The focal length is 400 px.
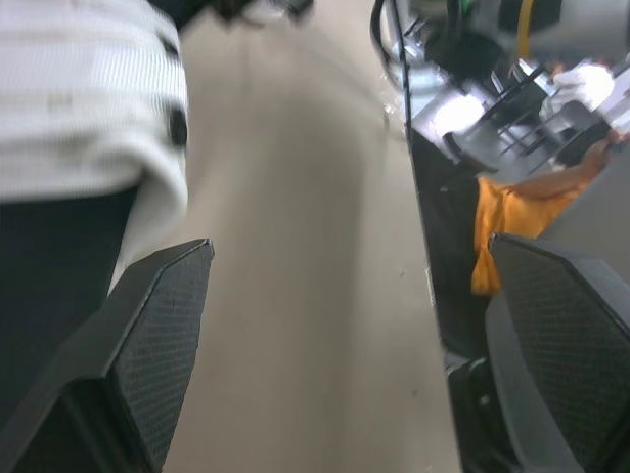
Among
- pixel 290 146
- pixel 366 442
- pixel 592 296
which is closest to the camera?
pixel 592 296

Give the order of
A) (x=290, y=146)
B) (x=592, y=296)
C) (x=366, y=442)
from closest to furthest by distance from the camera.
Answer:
(x=592, y=296) < (x=366, y=442) < (x=290, y=146)

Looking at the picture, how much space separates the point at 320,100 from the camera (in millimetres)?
361

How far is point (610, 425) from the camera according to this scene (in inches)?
2.46

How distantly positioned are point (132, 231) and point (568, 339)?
5.29 inches

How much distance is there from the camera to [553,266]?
0.252 feet

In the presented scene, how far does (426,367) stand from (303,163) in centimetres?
15.8

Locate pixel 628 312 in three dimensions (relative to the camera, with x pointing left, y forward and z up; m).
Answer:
(-0.049, 0.062, -0.012)

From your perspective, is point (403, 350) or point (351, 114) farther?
point (351, 114)

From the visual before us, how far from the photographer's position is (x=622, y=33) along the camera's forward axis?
0.918ft

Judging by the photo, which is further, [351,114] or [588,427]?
[351,114]

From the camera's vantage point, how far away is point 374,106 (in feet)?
1.387

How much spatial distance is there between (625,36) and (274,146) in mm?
259

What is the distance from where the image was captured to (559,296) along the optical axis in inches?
2.91

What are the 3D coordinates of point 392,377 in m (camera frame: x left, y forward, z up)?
(-0.042, 0.221, -0.077)

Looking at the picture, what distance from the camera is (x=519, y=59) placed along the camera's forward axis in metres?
0.316

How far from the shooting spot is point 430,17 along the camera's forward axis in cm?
31.0

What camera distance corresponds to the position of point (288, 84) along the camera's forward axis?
0.346 meters

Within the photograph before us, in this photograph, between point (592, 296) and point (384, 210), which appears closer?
point (592, 296)

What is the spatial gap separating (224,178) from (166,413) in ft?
0.586

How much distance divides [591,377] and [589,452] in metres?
0.012

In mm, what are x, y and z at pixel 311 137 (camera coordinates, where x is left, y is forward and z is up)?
(2, 315, 77)

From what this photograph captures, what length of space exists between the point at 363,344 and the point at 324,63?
0.301 m
